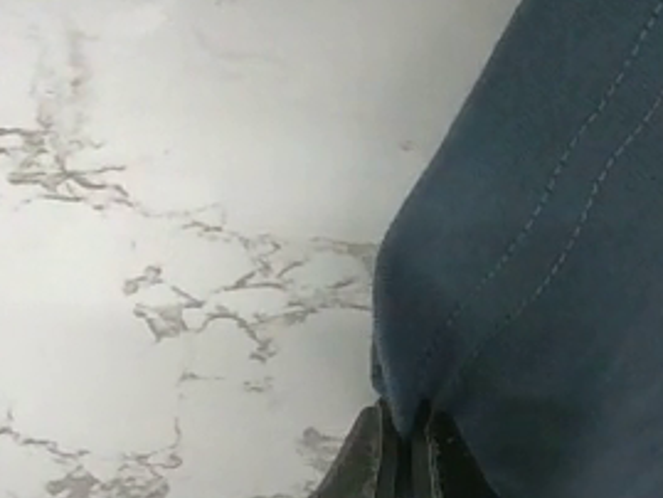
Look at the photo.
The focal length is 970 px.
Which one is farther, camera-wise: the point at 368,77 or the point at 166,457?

point at 166,457

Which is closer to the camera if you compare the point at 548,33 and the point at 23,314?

point at 548,33

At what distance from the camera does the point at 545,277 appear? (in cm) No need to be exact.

14

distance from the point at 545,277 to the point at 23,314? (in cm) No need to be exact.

8

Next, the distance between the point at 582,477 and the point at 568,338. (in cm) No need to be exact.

3

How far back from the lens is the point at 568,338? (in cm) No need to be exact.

14

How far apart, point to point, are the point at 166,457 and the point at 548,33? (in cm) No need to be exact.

9

